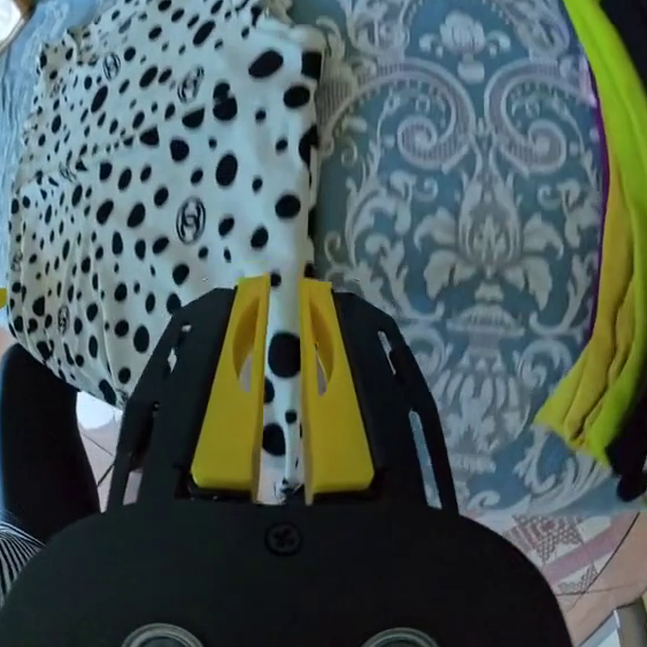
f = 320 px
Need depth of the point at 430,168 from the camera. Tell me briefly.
The estimated depth of the point at 430,168 from the camera is 9.9 inches.

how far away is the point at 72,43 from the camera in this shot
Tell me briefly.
In camera coordinates, the point at 72,43 has a depth of 15.2 inches.

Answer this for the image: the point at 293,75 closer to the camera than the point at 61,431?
Yes

